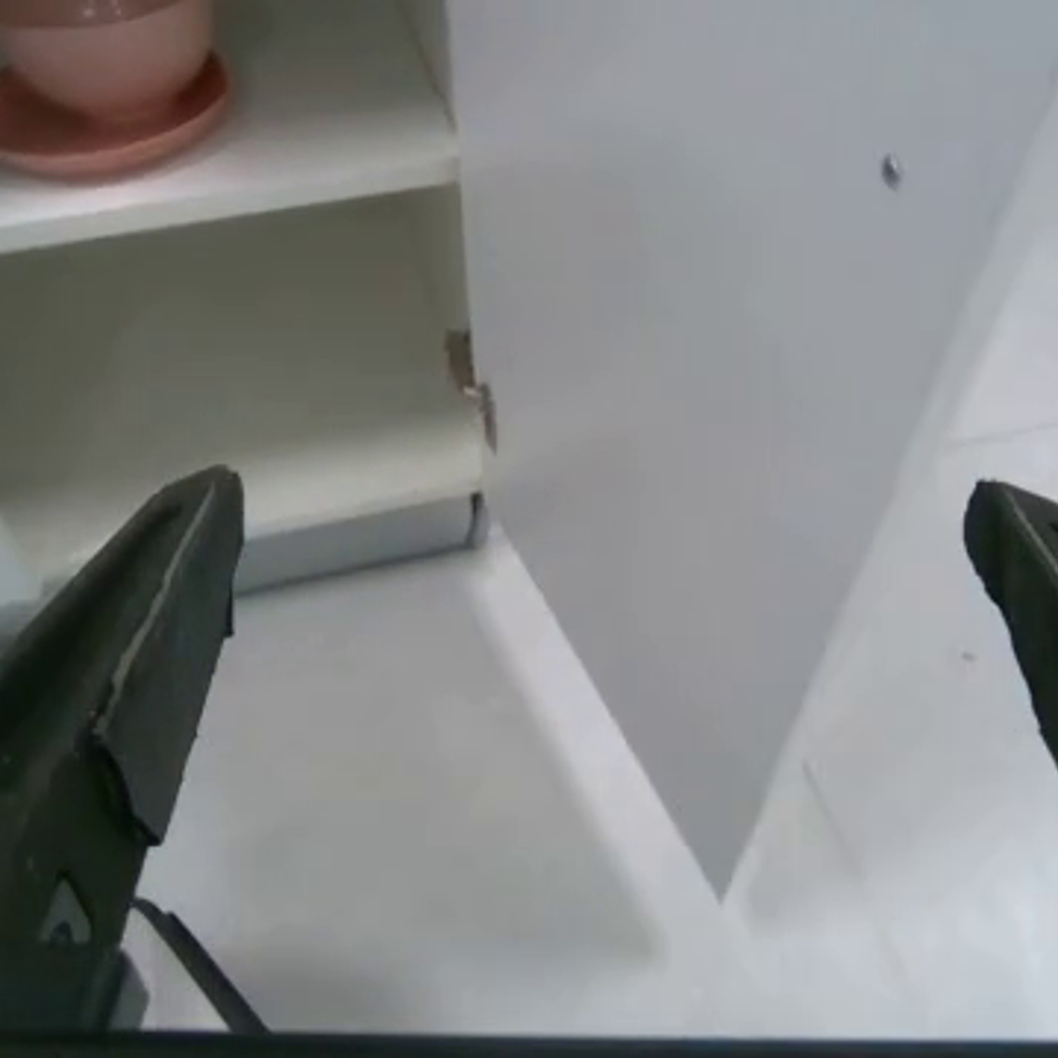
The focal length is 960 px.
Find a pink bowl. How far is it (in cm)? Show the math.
Pixel: (104, 54)
Opposite edges: (10, 61), (204, 61)
Span in pixels = 204 − 10 = 194 px
True span ≈ 11.4 cm
Depth = focal length × true span / span in pixels = 960 × 11.4 / 194 = 56.4 cm
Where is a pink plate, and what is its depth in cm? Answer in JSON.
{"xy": [36, 136], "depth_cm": 59.6}
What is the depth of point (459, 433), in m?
0.825
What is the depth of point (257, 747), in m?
0.794
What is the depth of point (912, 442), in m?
0.295
